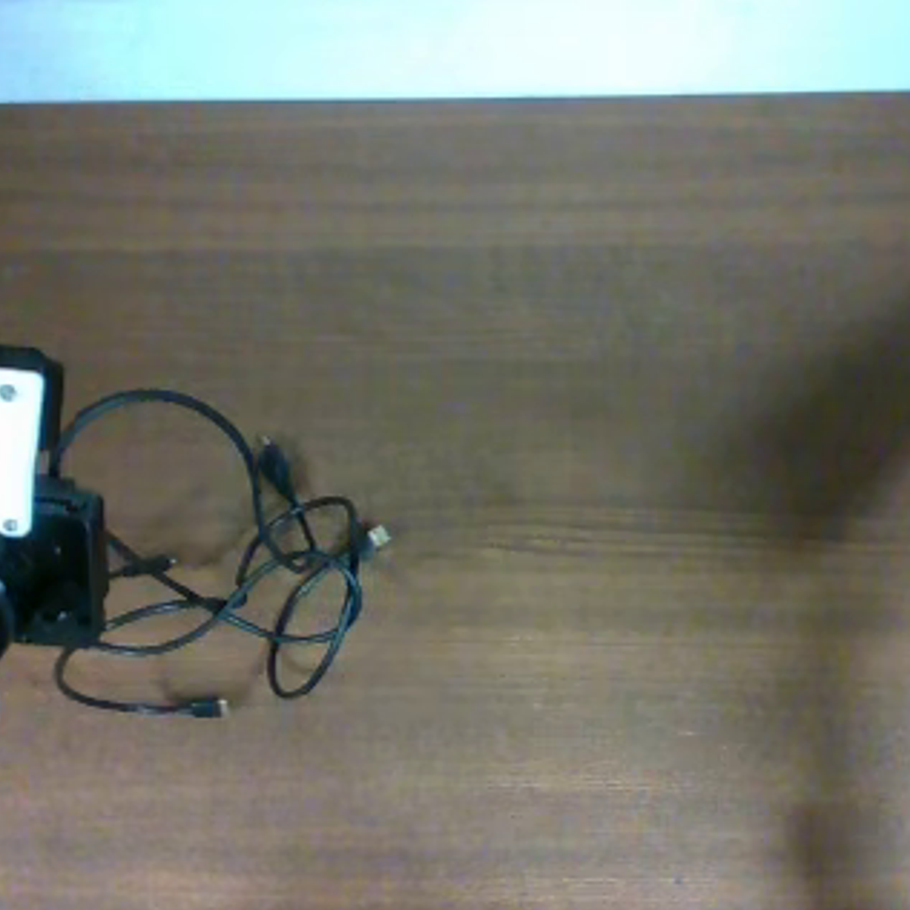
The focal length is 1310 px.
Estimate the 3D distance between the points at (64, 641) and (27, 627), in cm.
1.7
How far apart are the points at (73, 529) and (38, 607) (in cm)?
4.1
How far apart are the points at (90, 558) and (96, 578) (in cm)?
1.1
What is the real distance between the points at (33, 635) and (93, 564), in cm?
4.8
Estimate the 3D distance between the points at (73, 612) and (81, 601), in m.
0.007
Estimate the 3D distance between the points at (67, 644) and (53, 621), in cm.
1.2
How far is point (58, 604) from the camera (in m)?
0.570
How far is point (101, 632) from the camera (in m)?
0.579
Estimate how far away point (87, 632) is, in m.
0.574
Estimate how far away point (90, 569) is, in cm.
56.2
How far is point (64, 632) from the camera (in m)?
0.575
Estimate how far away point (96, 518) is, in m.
0.561
